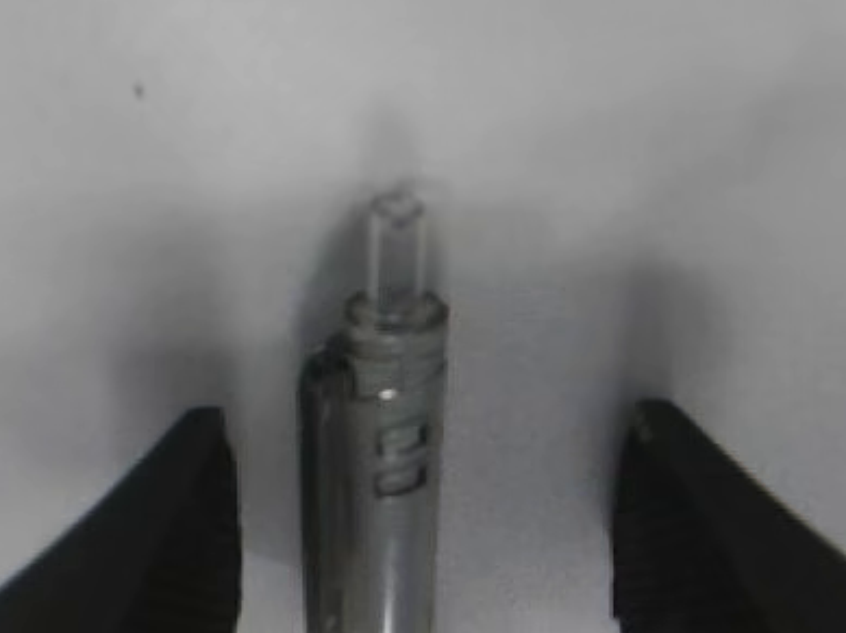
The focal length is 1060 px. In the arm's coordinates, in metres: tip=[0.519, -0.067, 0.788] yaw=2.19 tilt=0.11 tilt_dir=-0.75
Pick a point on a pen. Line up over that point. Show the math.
Pen: at (386, 538)
Where the gripper would land: (420, 435)
Offset right in the image: about -0.003 m
Offset up in the image: about -0.005 m
Image right, in the arm's axes = (cos(yaw), sin(yaw)) = (cos(2.19), sin(2.19)) = (-0.580, 0.814)
Image up, in the arm's axes = (-sin(yaw), cos(yaw)) = (-0.814, -0.580)
Move = offset right * image right + offset up * image up = -0.003 * (-0.580, 0.814) + (-0.005) * (-0.814, -0.580) = (0.006, 0.000) m
Goal = tip + move = (0.519, -0.067) + (0.006, 0.000) = (0.525, -0.067) m
Length of the move = sqrt(0.006^2 + 0.000^2) = 0.006 m
Lined up already (within 0.02 m)? 0.006 < 0.02, so yes
